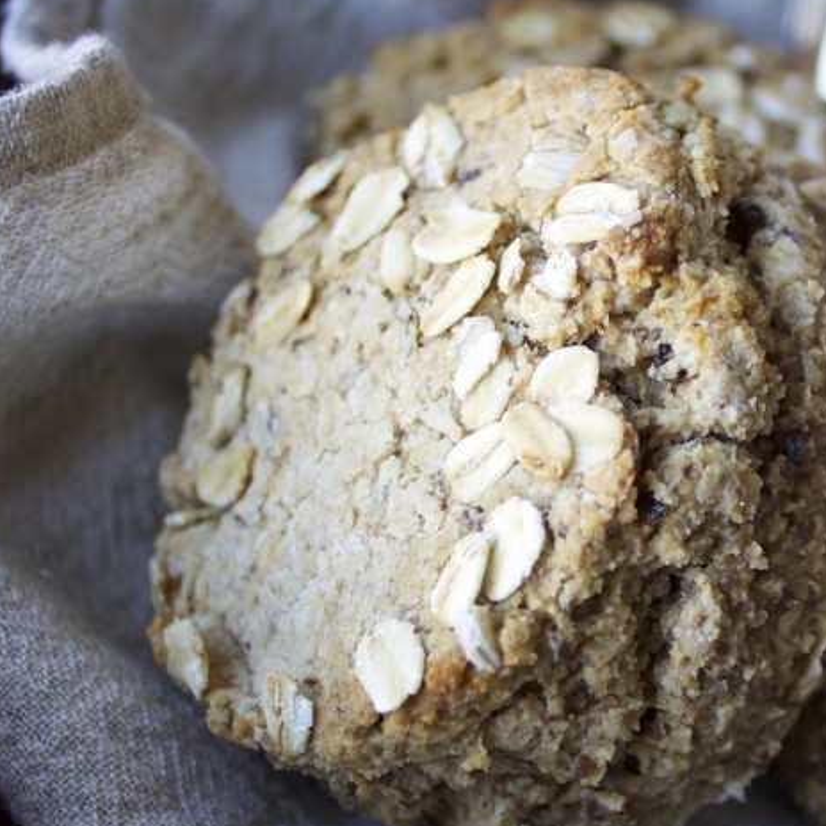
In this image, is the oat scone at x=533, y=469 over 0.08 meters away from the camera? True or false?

True

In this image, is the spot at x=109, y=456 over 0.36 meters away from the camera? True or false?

False

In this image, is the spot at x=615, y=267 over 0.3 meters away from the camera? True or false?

False

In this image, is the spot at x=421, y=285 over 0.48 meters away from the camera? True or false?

False

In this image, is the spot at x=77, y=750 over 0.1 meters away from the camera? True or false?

True

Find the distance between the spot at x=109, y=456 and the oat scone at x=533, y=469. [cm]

6.3 centimeters

